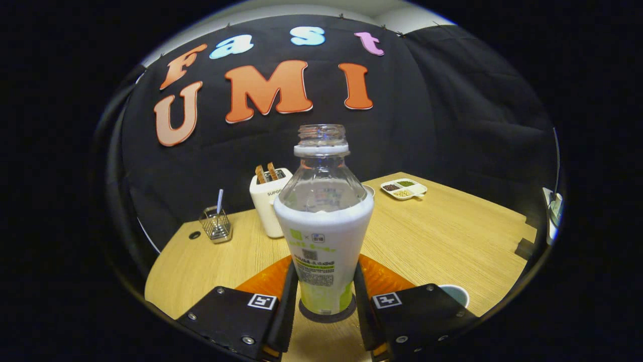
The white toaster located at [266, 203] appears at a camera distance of thirty-six centimetres.
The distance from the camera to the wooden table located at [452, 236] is twenty-nine centimetres.
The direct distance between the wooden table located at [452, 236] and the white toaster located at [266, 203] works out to forty-five centimetres.
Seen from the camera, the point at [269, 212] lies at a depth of thirty-seven centimetres.
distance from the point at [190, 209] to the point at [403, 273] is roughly eighty centimetres
